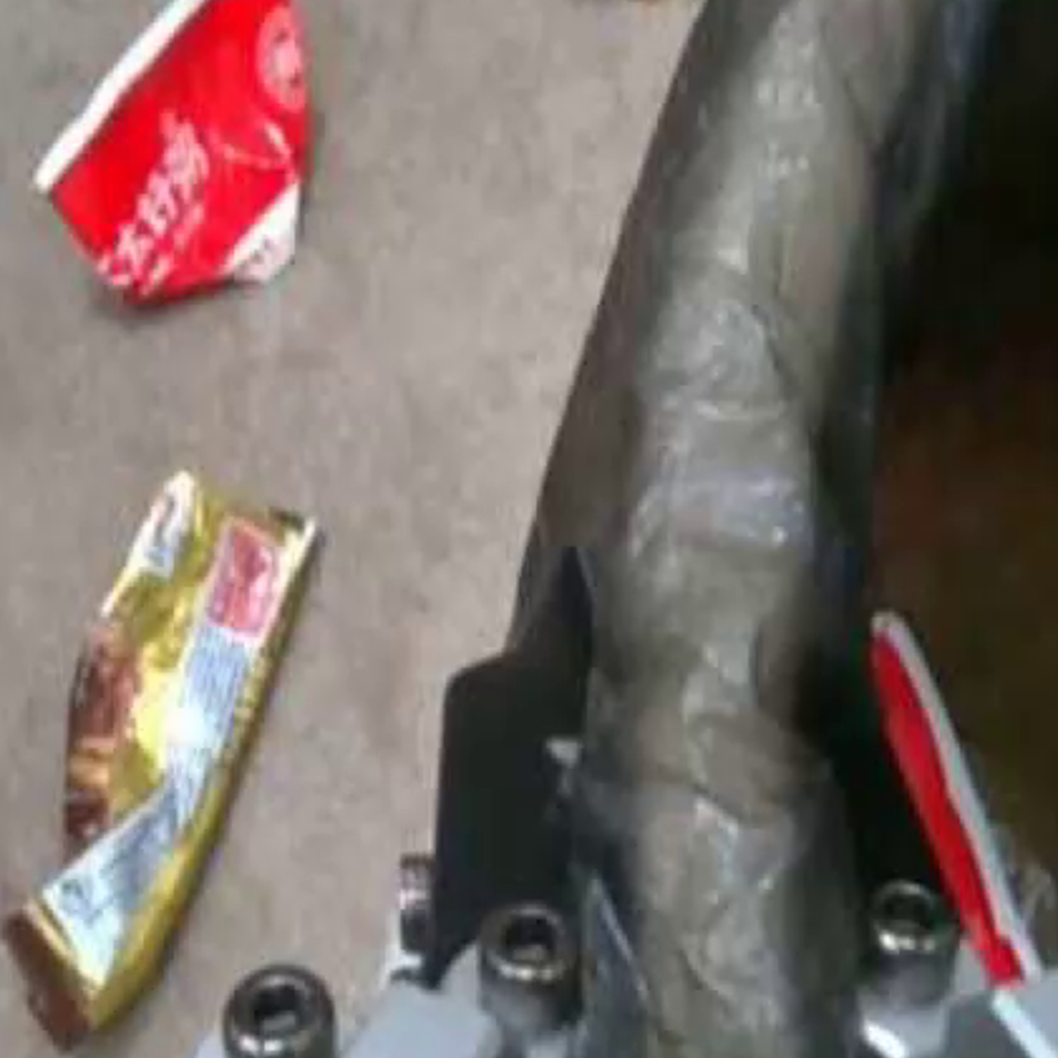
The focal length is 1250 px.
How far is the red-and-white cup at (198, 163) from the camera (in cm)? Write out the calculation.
Actual span ~ 15.1 cm
Edge pixels: (94, 274), (303, 52)
Span in the image = sqrt((303 - 94)**2 + (274 - 52)**2) = 305 px
Depth = focal length * actual span / span in the image = 1250 * 15.1 / 305 = 61.9 cm
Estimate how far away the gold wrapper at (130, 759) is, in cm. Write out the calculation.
Actual span ~ 6.4 cm
Edge pixels: (69, 737), (230, 796)
Span in the image = sqrt((230 - 69)**2 + (796 - 737)**2) = 171 px
Depth = focal length * actual span / span in the image = 1250 * 6.4 / 171 = 46.8 cm
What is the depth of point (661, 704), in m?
0.11
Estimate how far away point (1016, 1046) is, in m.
0.08
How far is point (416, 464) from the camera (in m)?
0.58
